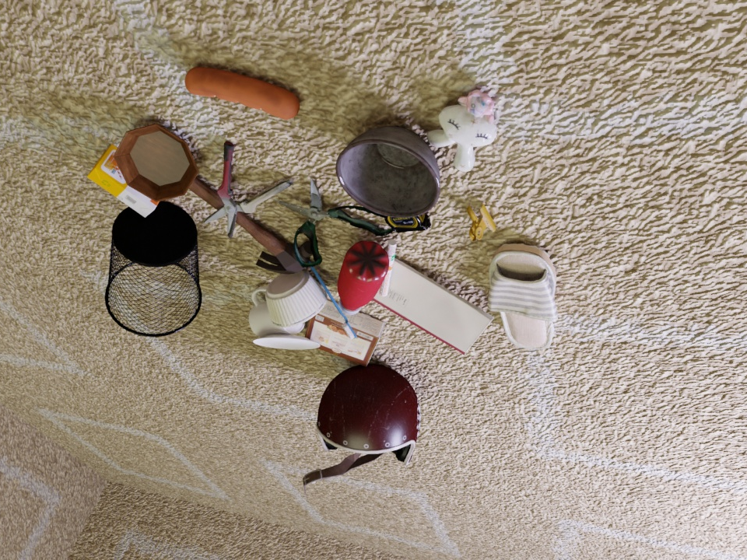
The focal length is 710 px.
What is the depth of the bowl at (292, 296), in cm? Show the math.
Edge pixels: (266, 305), (322, 290)
Physical span across the view ≈ 10.7 cm
Apparent span = sqrt((322 - 266)^2 + (305 - 290)^2) = 58 px
Depth = focal length * physical span / apparent span = 710 * 10.7 / 58 = 131.0 cm
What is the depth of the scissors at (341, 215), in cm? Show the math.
Edge pixels: (303, 266), (391, 228)
Physical span across the view ≈ 15.6 cm
Apparent span = sqrt((391 - 303)^2 + (266 - 228)^2) = 96 px
Depth = focal length * physical span / apparent span = 710 * 15.6 / 96 = 115.4 cm
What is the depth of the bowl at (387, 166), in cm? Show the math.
Edge pixels: (335, 171), (439, 171)
Physical span across the view ≈ 14.1 cm
Apparent span = 439 - 335 = 104 px
Depth = focal length * physical span / apparent span = 710 * 14.1 / 104 = 96.3 cm
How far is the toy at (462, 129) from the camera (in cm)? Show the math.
Edge pixels: (484, 87), (437, 148)
Physical span across the view ≈ 9.6 cm
Apparent span = sqrt((484 - 437)^2 + (148 - 87)^2) = 77 px
Depth = focal length * physical span / apparent span = 710 * 9.6 / 77 = 88.5 cm
